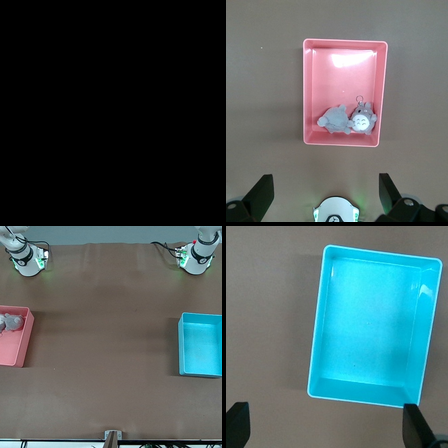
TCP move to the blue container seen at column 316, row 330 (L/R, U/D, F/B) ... Left by 4.5cm; up by 0.6cm; forward by 38.6cm
